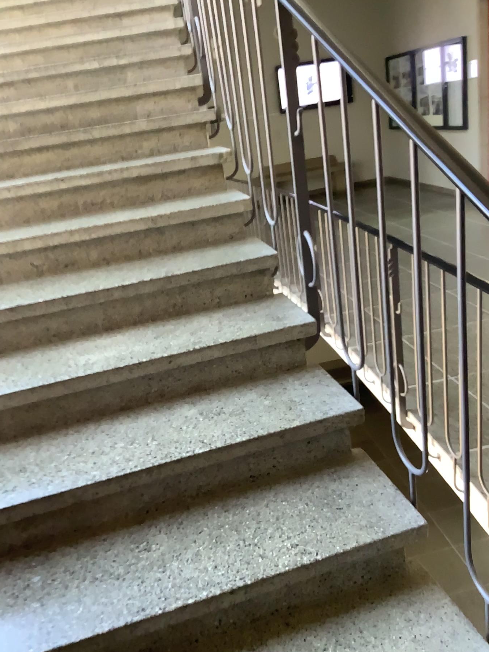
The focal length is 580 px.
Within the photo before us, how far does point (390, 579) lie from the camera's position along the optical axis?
139 cm

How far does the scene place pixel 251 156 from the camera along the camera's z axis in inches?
83.2

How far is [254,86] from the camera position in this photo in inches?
77.0

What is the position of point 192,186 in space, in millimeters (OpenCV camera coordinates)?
(-221, -588, 2450)

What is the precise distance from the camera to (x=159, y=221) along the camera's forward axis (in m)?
2.20

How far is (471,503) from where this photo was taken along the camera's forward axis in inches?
47.2

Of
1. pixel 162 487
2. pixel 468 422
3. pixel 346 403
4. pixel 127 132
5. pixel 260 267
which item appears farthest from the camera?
pixel 127 132

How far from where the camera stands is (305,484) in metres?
1.55

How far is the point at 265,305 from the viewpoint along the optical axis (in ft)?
6.64

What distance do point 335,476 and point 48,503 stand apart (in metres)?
0.74

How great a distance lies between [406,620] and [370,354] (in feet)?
6.78

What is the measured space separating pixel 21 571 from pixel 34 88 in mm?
2403

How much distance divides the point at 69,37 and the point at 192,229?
1877mm

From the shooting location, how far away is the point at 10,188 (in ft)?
7.70

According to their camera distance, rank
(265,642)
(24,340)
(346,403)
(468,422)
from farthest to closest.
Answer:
(24,340) > (346,403) > (265,642) > (468,422)

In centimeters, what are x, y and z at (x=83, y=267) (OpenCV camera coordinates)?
(-60, -22, 216)

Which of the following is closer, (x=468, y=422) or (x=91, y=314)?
(x=468, y=422)

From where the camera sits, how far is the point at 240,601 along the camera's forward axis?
1307 millimetres

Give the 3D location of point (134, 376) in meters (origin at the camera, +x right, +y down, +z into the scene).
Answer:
(-0.32, 0.15, 1.71)

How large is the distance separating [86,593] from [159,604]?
0.18m

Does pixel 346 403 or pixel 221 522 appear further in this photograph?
pixel 346 403

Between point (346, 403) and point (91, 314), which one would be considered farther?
point (91, 314)

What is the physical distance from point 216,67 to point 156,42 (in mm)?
971
